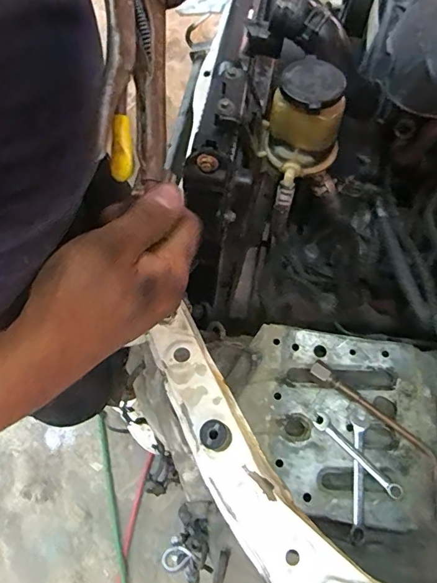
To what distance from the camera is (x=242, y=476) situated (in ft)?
1.11

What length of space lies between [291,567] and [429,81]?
46.5cm

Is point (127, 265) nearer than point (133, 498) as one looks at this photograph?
Yes

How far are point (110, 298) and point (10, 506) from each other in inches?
42.31

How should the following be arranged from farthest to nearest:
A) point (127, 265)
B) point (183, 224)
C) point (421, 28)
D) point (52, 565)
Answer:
1. point (52, 565)
2. point (421, 28)
3. point (183, 224)
4. point (127, 265)

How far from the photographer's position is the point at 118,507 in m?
1.08

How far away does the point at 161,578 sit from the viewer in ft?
3.40

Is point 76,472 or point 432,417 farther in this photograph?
point 76,472

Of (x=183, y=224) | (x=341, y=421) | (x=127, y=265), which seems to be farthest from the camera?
(x=341, y=421)

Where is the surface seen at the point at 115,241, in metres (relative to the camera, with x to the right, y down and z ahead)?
(-0.058, -0.028, 0.253)

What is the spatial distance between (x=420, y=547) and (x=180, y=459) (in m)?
0.29

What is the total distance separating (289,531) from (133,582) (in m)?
0.91

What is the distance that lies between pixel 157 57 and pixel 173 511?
3.472 ft

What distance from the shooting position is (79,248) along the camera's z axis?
248mm

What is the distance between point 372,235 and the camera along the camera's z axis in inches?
27.37

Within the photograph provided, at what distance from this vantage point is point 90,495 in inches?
43.28

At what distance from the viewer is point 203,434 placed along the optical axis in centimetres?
34.3

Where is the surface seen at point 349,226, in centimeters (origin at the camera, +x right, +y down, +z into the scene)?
(20.5, -10.1, 70.1)

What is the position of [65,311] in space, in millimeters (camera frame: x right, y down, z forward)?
(-84, 11, 245)

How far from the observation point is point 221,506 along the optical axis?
0.34 metres

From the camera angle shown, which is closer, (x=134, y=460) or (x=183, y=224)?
(x=183, y=224)

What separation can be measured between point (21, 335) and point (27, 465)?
3.398ft

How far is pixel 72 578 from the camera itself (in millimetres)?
1026
